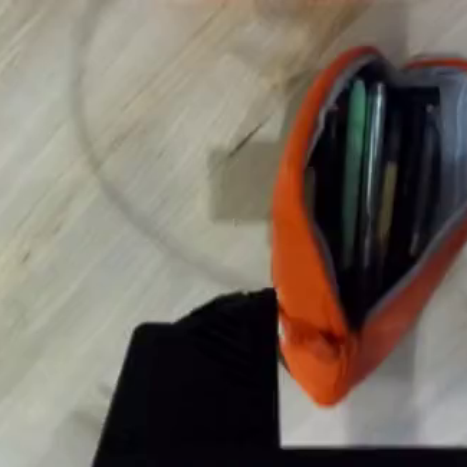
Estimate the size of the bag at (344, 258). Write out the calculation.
Actual size ≈ 21.5 cm
Edge pixels: (289, 369), (444, 59)
Size in pixels = √((444 − 289)² + (369 − 59)²) = 347 px
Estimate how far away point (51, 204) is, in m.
0.353
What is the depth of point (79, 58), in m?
0.324
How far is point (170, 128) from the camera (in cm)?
33.9
